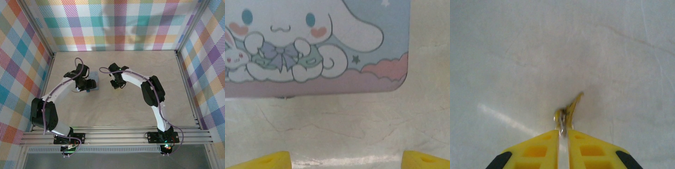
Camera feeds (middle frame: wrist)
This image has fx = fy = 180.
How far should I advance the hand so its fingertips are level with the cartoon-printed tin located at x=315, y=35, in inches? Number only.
1.8
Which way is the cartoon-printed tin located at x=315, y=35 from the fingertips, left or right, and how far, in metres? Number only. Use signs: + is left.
+0.018
